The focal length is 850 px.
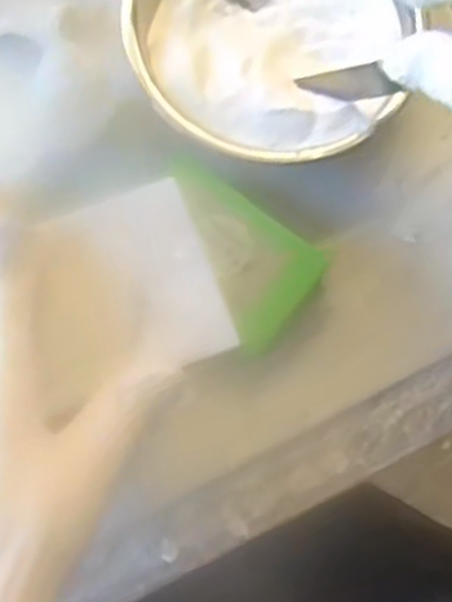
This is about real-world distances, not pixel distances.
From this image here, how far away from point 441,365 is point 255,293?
0.381ft

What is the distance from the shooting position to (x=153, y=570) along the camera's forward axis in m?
0.42

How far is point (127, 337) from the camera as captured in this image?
13.18 inches

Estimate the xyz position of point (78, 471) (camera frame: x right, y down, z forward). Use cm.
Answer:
(-5.4, 6.3, 30.7)

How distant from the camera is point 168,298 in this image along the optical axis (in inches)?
13.51

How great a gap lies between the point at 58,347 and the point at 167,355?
0.04m

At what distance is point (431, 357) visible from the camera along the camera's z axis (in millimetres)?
458

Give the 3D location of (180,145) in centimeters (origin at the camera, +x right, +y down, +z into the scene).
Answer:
(-2.2, -7.5, 42.5)

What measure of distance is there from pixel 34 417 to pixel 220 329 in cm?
8.3

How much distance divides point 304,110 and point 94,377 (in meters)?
0.19

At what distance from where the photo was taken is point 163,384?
331 millimetres

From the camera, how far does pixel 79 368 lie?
1.064 feet

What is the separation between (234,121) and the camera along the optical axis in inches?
16.91

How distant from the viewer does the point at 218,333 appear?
0.34 meters

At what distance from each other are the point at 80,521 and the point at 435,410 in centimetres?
22.7

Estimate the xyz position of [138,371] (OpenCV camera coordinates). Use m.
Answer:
(-0.034, 0.029, 0.330)

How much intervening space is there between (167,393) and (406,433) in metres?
0.17

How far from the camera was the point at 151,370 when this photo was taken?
1.089ft
